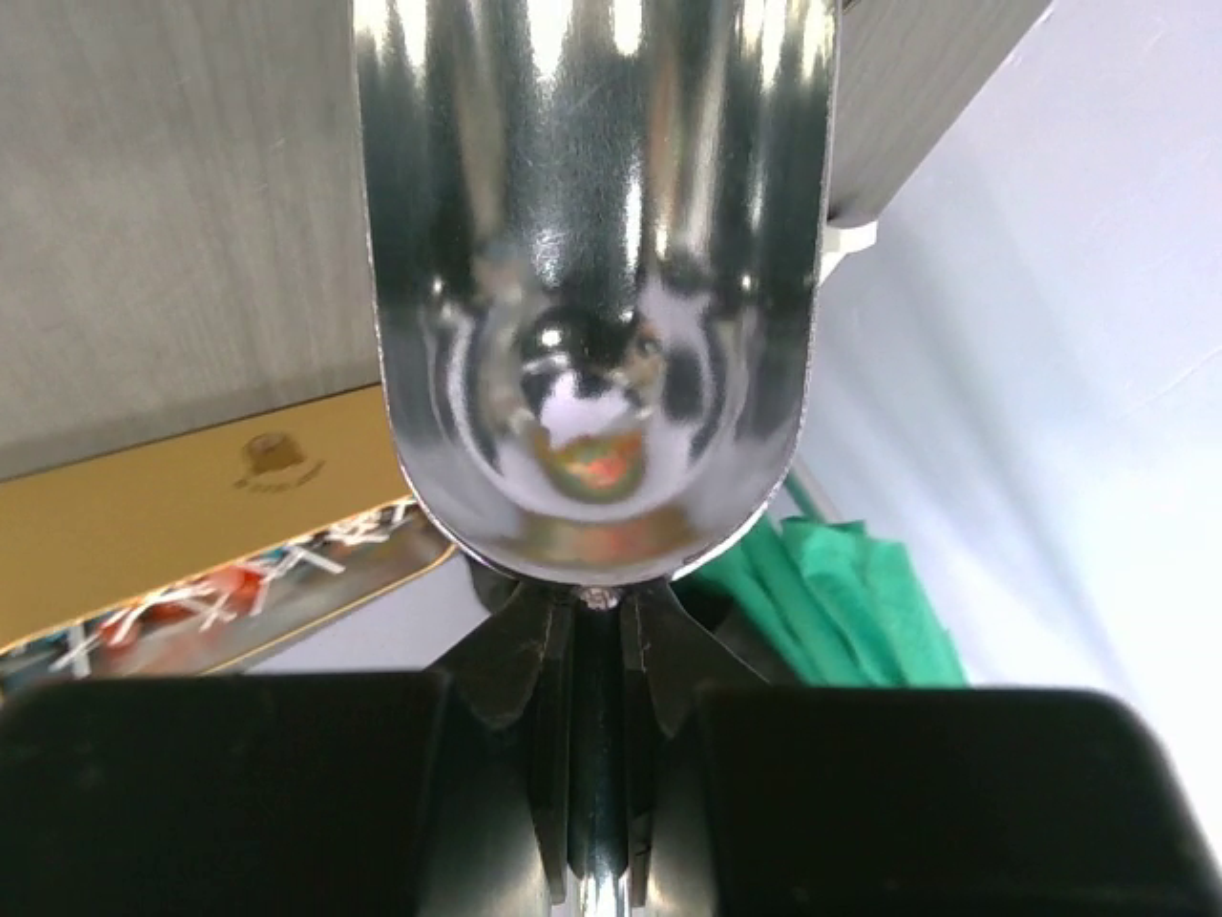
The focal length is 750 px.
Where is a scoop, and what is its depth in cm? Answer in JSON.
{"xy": [596, 172], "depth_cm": 9.4}
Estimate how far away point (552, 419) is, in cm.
10.3
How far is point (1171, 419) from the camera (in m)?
0.43
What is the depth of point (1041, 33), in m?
0.39
